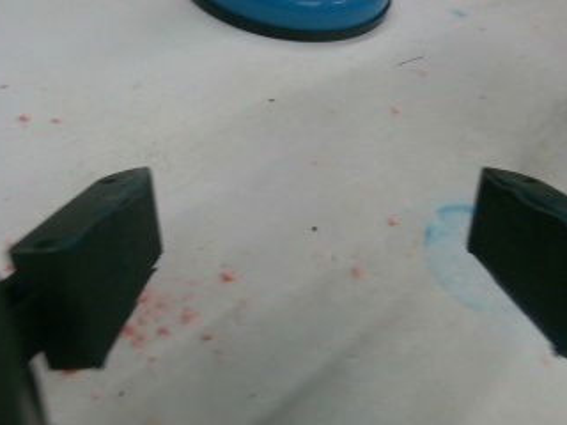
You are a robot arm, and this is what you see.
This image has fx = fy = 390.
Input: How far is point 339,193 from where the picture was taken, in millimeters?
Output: 162 millimeters
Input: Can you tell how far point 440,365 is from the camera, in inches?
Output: 4.9 inches
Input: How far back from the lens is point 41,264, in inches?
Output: 2.5 inches
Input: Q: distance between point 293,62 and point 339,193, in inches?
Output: 3.6 inches
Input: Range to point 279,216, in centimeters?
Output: 15.2 centimeters
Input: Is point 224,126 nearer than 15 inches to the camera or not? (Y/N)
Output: Y
